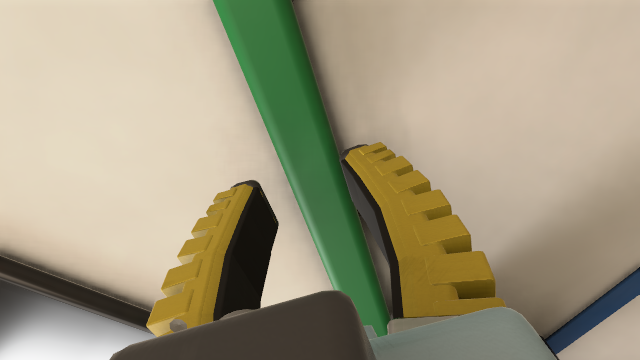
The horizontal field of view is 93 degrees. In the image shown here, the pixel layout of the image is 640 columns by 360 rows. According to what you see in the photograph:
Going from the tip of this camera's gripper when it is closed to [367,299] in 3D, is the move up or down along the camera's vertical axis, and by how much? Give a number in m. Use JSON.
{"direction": "down", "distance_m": 0.077}

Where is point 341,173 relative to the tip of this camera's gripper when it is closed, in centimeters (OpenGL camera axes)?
(1.8, 1.1, -3.0)

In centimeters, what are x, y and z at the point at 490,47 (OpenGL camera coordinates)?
(8.8, 6.8, -15.8)

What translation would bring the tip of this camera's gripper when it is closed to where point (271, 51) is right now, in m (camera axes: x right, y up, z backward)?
(-0.016, 0.065, 0.004)

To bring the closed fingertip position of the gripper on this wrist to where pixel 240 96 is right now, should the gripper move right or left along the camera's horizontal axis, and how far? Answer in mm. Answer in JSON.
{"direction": "left", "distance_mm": 37}

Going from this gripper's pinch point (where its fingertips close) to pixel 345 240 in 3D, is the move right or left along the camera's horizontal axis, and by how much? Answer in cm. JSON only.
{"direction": "right", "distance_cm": 2.2}

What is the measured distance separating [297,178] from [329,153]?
0.023 metres

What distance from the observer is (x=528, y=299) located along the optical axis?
250 millimetres

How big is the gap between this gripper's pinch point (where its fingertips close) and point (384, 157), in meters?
0.041

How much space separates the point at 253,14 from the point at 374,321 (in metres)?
0.212

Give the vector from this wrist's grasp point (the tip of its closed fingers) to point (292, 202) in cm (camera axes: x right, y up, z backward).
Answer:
(-1.2, -0.7, -5.6)

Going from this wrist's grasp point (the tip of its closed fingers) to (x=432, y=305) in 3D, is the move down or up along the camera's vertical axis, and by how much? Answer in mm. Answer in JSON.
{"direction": "down", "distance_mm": 19}

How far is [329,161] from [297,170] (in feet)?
0.059

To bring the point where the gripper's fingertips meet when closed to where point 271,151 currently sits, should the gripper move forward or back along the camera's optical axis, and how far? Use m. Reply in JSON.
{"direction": "forward", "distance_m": 0.039}

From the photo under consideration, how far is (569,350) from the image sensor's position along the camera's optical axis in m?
0.285

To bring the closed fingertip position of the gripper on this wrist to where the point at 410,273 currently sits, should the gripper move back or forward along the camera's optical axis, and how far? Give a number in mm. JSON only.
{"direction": "back", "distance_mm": 70}

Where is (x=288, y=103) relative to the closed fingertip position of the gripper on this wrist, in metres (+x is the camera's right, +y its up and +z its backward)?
(-0.010, 0.044, -0.008)

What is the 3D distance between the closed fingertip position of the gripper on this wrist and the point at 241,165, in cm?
6.1

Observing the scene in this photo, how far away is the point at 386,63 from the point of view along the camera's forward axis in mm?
160

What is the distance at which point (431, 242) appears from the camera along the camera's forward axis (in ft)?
0.254
